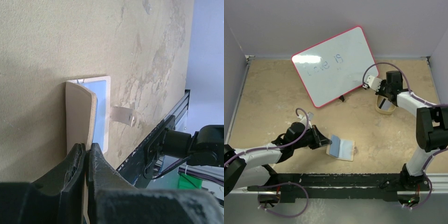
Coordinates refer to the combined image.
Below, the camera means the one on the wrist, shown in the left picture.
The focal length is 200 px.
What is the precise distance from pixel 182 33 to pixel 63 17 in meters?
0.44

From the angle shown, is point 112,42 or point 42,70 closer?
point 42,70

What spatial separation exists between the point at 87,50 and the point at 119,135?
0.15m

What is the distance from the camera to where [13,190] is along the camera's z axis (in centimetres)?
3.1

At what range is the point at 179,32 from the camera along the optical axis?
0.50 meters

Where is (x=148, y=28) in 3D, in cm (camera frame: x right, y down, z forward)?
(6.0, -13.9, 34.0)

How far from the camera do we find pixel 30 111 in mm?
162

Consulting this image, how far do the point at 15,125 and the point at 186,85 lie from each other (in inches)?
25.84

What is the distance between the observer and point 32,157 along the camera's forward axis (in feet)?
0.56

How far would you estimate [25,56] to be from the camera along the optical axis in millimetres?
150

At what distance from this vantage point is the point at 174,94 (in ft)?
1.87

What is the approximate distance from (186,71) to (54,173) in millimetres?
681

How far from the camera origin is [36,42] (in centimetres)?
15.6

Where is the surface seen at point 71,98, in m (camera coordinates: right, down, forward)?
(-0.037, -0.012, 0.178)

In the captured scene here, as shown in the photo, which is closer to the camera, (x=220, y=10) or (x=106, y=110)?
(x=106, y=110)

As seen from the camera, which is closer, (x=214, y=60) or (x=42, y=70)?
(x=42, y=70)

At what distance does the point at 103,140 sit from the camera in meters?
0.27
